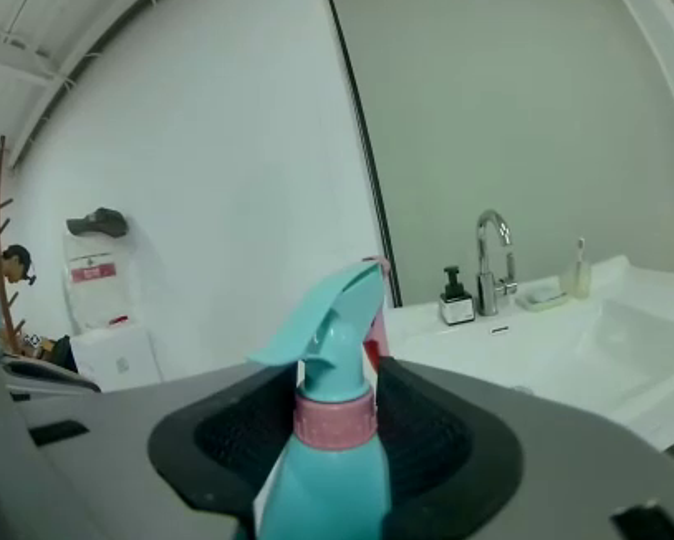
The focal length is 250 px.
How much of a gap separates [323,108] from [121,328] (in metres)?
1.18

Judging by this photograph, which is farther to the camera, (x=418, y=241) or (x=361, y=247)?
(x=418, y=241)

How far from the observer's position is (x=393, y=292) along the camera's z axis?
0.82 m

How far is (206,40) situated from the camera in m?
0.76

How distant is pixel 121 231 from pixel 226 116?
27.81 inches

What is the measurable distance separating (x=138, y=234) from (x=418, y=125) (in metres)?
1.24

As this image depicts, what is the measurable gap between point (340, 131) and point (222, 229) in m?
0.51

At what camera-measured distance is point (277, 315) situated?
2.631 feet

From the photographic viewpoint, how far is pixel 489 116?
2.262 feet

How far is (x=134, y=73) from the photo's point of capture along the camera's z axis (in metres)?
0.89

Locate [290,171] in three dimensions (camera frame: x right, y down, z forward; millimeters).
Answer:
(-146, -304, 730)

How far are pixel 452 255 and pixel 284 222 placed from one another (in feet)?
1.85

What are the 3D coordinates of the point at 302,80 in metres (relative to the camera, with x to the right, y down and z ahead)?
(-0.120, -0.620, 0.681)

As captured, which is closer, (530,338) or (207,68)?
(530,338)

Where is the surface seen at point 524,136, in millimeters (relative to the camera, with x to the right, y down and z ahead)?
(659, -451, 671)

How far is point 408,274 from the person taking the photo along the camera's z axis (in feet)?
2.73

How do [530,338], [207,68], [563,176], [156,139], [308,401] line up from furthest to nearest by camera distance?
[156,139]
[207,68]
[563,176]
[530,338]
[308,401]

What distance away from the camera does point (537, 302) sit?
53.6 cm

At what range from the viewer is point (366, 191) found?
689 mm

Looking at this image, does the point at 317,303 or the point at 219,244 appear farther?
the point at 219,244

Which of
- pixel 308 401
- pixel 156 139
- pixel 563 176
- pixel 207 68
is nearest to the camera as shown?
pixel 308 401

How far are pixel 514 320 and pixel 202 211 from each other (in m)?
1.02

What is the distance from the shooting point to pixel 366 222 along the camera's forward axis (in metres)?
0.69
